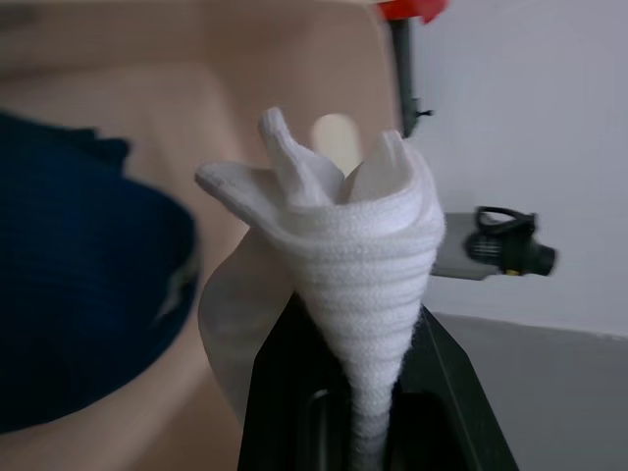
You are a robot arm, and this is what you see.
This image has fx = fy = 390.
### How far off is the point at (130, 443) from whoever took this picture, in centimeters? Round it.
Its depth is about 18 centimeters.

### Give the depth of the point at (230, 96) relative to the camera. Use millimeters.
Roughly 217 millimeters from the viewpoint.

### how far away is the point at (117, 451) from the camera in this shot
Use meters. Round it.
Depth: 0.17 meters.

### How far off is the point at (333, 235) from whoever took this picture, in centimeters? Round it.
Roughly 6 centimeters from the viewpoint.

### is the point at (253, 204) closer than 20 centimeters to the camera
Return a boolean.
true

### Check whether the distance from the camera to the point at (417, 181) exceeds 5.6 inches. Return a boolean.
false

